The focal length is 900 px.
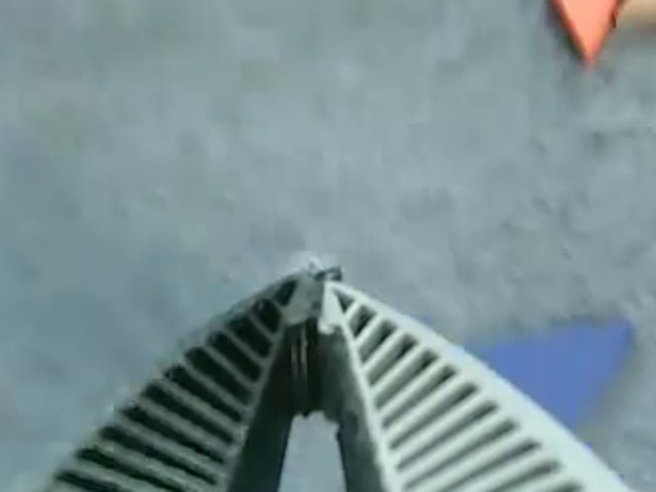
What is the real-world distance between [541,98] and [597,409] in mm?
73

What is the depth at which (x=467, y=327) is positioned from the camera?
206mm

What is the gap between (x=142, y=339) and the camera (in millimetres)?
231

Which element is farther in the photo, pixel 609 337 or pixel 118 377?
pixel 118 377

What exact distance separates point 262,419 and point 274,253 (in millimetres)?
123

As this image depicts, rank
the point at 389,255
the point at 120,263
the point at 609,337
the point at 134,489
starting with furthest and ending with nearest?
the point at 120,263
the point at 389,255
the point at 609,337
the point at 134,489

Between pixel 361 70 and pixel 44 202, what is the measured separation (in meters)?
0.10

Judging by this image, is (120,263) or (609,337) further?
(120,263)

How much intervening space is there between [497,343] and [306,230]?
0.06m

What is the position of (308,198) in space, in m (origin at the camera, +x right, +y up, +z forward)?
(-0.005, 0.012, 0.226)

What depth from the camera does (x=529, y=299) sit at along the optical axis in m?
0.20

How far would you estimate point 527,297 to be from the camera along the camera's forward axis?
20.4 cm

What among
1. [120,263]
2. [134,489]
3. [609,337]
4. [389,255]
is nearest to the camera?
[134,489]

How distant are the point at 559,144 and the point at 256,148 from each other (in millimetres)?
77

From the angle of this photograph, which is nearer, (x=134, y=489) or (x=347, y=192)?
(x=134, y=489)

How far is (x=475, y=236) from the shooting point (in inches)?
8.30

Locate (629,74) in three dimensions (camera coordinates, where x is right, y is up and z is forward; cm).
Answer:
(7.1, 4.0, 20.8)

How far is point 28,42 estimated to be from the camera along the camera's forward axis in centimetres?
26.6

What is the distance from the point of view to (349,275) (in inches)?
8.58

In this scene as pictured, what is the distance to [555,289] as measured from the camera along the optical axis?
20.2 cm

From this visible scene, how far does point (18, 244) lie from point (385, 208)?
0.337 feet

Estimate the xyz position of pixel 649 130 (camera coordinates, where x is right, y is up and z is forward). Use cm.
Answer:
(7.4, 2.7, 20.4)

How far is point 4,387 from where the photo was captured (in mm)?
241
